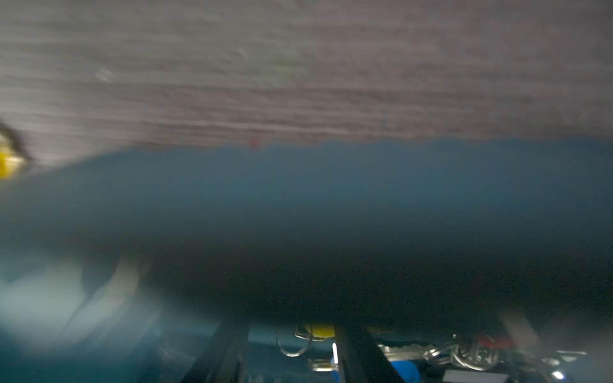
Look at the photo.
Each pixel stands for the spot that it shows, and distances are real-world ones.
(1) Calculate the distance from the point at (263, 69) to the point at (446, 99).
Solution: Looks like 52 mm.
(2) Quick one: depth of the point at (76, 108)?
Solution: About 72 mm.
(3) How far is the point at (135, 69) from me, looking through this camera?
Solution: The point at (135, 69) sits about 64 mm away.
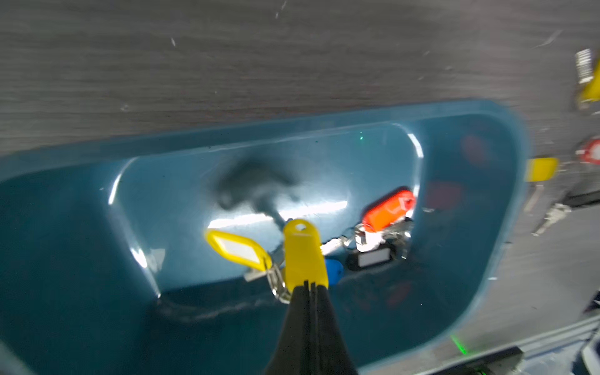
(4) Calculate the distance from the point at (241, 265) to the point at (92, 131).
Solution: Looks like 119 mm.
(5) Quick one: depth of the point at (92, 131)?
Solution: About 113 mm.
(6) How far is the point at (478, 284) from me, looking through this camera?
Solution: The point at (478, 284) sits about 135 mm away.
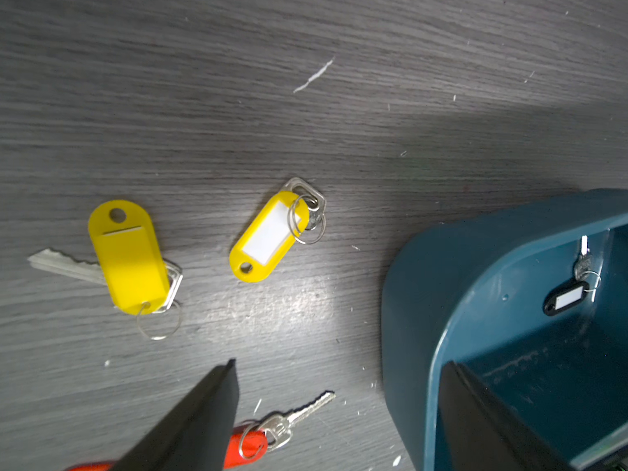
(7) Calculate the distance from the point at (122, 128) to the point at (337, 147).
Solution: Looks like 91 mm.
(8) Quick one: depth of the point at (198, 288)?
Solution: About 139 mm.
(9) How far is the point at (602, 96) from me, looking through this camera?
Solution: The point at (602, 96) sits about 183 mm away.
